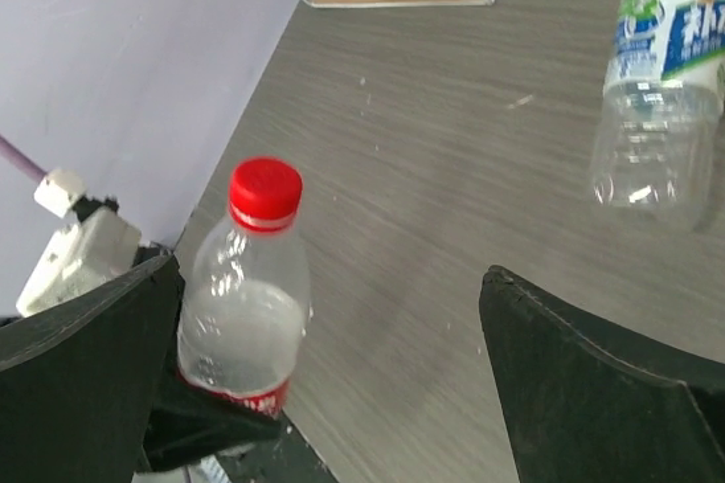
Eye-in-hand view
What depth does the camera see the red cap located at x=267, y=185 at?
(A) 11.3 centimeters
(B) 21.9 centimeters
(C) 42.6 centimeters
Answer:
B
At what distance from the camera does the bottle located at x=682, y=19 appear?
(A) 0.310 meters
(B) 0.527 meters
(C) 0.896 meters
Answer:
A
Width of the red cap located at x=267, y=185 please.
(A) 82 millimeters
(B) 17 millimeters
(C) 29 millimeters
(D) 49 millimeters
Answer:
C
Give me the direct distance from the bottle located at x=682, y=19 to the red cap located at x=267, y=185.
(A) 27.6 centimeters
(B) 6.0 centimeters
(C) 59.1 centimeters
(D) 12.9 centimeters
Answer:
A
